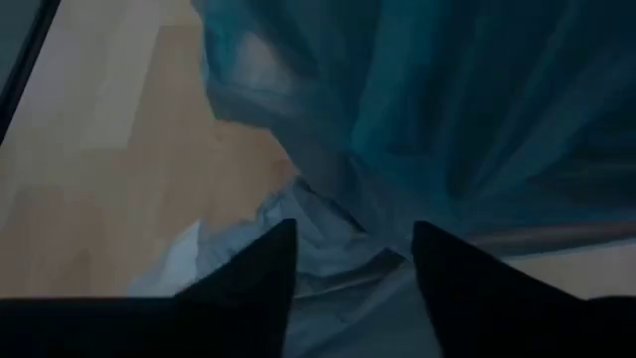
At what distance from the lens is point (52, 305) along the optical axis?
3.6 centimetres

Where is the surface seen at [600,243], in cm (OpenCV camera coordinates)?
(19.8, 4.4, 22.5)

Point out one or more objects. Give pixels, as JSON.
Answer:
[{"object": "turquoise bag", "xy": [477, 110]}]

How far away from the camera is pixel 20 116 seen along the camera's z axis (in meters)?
0.29

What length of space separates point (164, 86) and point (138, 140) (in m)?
0.06

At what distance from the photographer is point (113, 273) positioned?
23.9 centimetres

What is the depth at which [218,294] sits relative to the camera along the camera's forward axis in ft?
0.20

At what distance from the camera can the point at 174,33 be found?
318 millimetres

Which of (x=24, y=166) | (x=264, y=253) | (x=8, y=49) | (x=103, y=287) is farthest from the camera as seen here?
(x=8, y=49)

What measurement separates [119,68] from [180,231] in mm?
180

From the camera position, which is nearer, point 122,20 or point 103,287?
point 103,287

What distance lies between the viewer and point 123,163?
271mm

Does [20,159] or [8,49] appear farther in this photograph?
[8,49]

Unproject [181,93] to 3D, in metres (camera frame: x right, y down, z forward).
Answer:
(-0.127, -0.079, 0.292)

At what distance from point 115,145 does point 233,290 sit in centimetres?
27.4

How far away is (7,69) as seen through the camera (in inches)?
12.31

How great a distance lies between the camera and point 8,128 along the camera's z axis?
290 mm

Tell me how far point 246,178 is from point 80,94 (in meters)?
0.19
